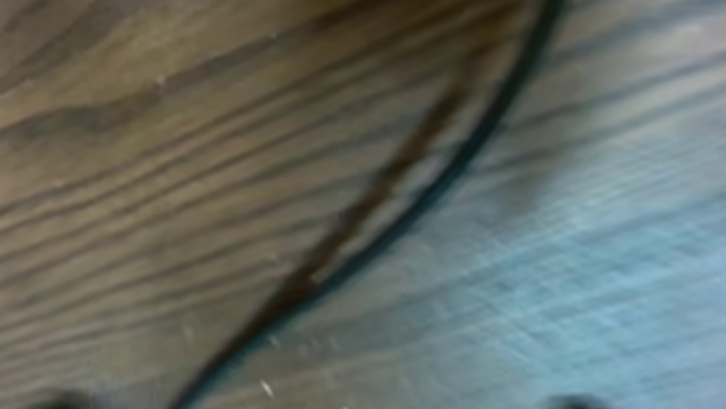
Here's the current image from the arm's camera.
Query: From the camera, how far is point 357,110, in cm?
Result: 11.8 cm
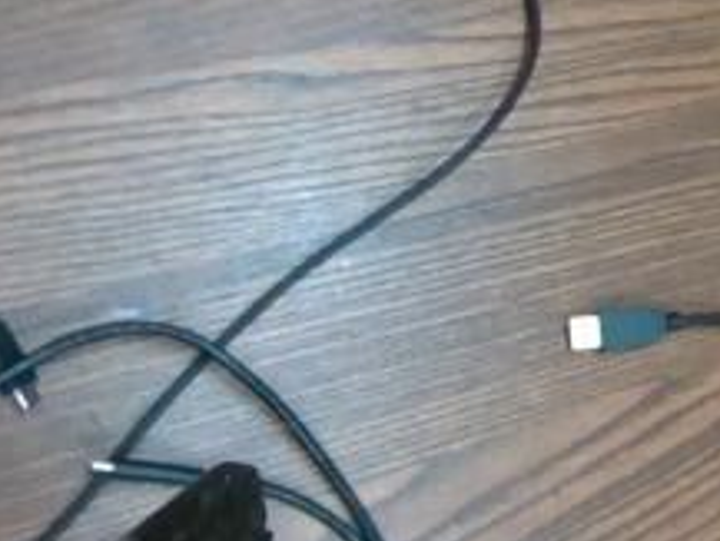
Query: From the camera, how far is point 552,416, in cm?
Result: 42.4 cm
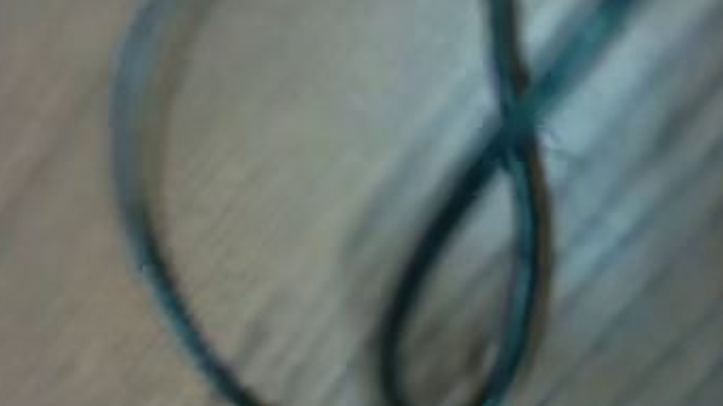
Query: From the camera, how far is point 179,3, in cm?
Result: 19.1 cm
